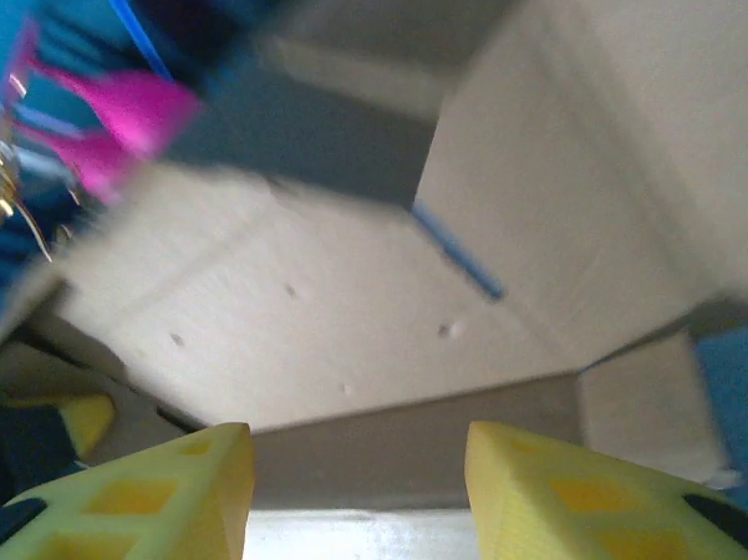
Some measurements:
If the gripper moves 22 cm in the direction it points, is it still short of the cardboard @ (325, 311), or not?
no
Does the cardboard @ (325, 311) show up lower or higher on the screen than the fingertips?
higher
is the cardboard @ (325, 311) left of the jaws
yes
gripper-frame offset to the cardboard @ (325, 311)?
left: 1.2 cm / down: 3.1 cm / forward: 10.1 cm
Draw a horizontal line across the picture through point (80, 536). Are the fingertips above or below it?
above
